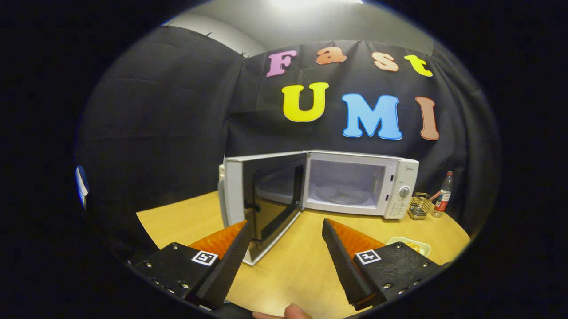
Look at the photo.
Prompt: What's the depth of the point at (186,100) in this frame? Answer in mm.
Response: 691

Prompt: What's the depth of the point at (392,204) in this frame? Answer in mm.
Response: 356

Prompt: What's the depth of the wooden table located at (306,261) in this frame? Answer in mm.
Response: 235

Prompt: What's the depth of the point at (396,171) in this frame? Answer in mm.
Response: 347

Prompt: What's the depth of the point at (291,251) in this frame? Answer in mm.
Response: 271

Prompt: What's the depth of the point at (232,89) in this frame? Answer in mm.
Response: 1008

